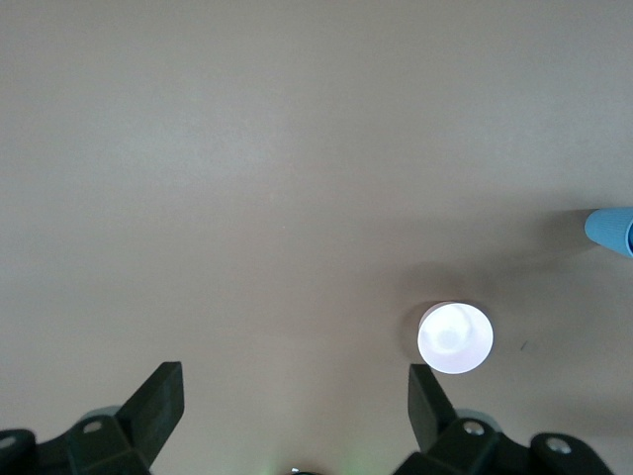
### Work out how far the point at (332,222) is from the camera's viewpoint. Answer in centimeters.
61.9 centimetres

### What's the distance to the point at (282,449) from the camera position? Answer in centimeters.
68.9 centimetres

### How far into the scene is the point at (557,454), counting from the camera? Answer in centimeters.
9.2 centimetres

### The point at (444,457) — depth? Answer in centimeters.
8.9 centimetres

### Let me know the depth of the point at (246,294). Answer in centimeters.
64.2 centimetres

